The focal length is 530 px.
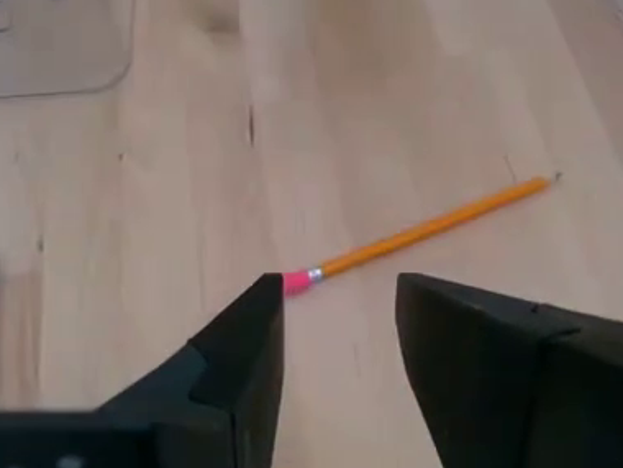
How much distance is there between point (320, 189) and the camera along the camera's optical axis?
343 mm

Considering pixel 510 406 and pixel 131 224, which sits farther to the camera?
pixel 131 224

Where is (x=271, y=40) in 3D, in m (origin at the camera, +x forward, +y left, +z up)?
(0.386, 0.030, 0.143)

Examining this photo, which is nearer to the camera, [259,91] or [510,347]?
[510,347]

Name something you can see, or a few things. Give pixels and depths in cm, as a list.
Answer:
- pencils [425,230]: 32.9 cm

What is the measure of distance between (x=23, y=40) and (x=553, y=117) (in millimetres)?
348

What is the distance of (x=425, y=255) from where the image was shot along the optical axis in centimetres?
32.9

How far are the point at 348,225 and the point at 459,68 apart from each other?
15.0 centimetres

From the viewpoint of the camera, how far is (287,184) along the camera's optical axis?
1.125 ft

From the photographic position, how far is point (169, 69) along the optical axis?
0.373m

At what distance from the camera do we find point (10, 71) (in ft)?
1.092

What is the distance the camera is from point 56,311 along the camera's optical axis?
307mm

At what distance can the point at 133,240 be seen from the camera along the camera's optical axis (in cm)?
32.5

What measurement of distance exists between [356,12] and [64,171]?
241 millimetres

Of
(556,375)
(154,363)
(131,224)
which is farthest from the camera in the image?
(131,224)

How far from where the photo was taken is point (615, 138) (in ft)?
1.199

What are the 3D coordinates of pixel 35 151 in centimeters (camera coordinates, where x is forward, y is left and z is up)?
(34.5, 18.5, 5.5)

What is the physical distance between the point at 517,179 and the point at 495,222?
36mm
